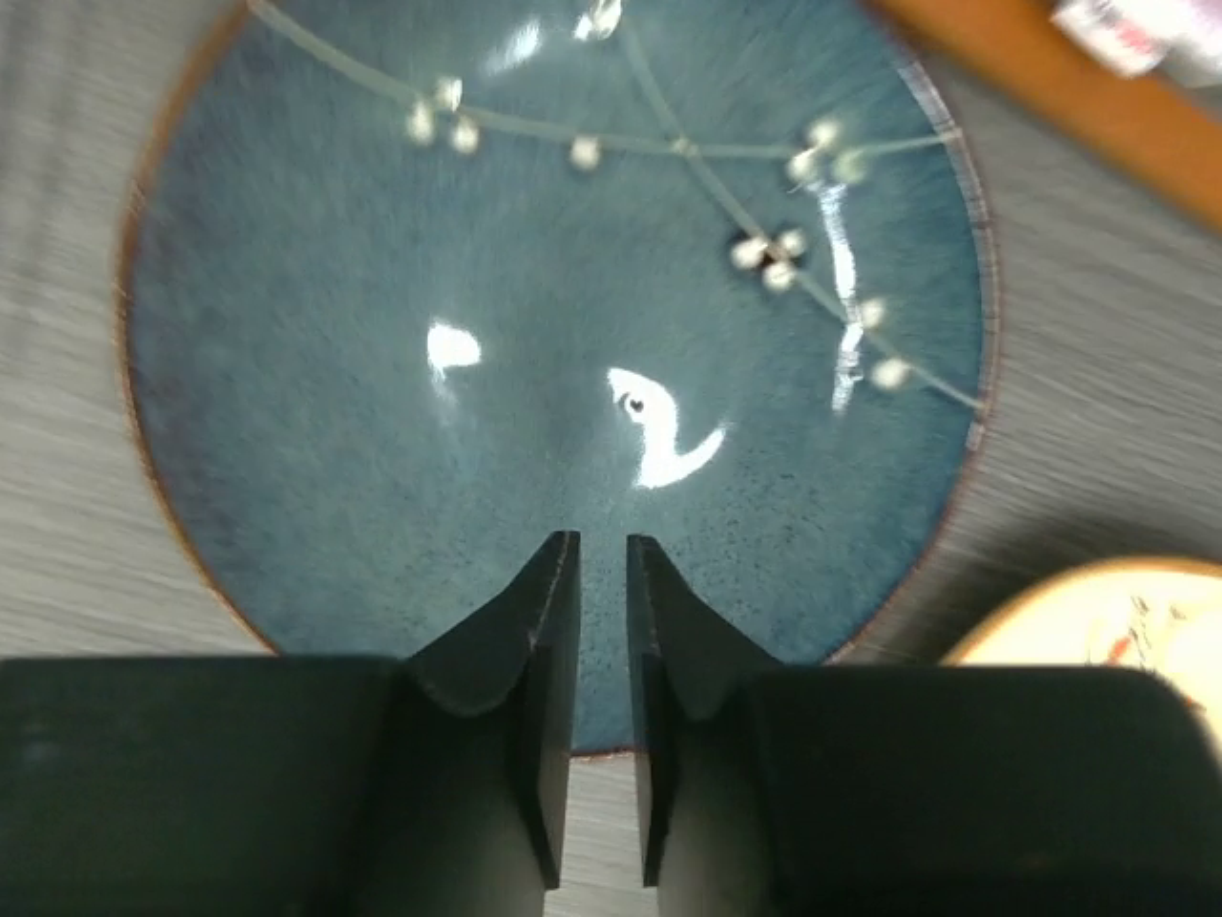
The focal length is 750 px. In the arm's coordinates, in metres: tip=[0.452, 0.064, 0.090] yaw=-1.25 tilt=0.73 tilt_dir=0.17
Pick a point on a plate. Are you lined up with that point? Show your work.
Plate: at (482, 277)
Spot straight below the gripper: (575, 490)
Gap right in the image: about -0.024 m
Gap up in the image: about 0.057 m
Image right, in the arm's axes = (cos(yaw), sin(yaw)) = (cos(-1.25), sin(-1.25)) = (0.315, -0.949)
Image up, in the arm's axes = (-sin(yaw), cos(yaw)) = (0.949, 0.315)
Move = gap right * image right + gap up * image up = -0.024 * (0.315, -0.949) + 0.057 * (0.949, 0.315) = (0.047, 0.041) m
Target = tip + move = (0.452, 0.064) + (0.047, 0.041) = (0.499, 0.105) m
Distance to move = sqrt(0.047^2 + 0.041^2) = 0.062 m
Lined up (within 0.02 m)? 0.062 >= 0.02, so no
